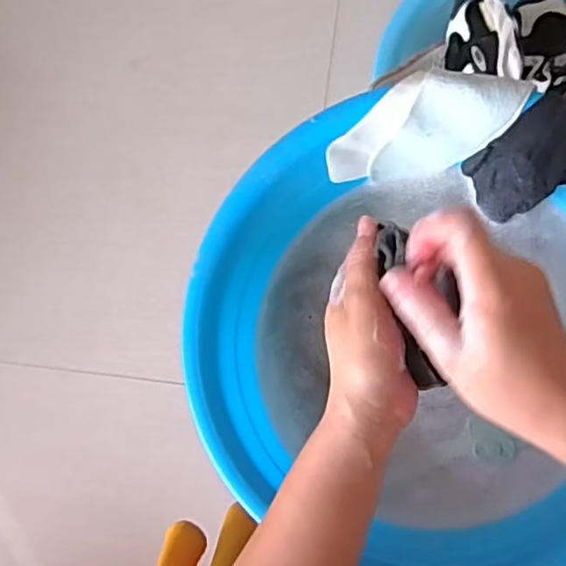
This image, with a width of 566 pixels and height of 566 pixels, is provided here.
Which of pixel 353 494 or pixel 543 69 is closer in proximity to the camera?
pixel 353 494

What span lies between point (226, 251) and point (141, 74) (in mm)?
654

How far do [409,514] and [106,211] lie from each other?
68.6cm

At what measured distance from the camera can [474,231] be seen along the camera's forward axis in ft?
1.016

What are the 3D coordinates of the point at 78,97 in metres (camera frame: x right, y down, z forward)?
(-0.321, -0.281, 1.076)

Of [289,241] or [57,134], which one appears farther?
[57,134]

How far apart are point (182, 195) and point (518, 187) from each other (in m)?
0.582

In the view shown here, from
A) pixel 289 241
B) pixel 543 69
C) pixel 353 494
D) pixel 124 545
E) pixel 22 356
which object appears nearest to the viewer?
pixel 353 494

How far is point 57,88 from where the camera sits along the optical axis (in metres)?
1.098

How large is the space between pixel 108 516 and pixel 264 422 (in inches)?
20.61

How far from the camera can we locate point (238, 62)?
3.400 feet

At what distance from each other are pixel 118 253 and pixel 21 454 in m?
0.335

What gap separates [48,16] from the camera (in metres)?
1.139

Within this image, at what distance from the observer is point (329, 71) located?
3.233 ft

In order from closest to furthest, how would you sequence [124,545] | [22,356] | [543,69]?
[543,69] < [124,545] < [22,356]

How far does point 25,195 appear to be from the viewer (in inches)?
40.94

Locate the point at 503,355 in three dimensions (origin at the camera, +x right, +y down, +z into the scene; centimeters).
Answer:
(10.9, 3.7, 30.6)

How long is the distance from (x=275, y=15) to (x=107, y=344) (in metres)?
0.558

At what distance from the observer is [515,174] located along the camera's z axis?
1.609ft

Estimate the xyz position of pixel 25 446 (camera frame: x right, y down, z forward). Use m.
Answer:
(-0.386, 0.250, 0.931)

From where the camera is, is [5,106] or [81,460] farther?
[5,106]

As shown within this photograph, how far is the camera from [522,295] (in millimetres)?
310

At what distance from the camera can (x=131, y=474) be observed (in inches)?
36.23
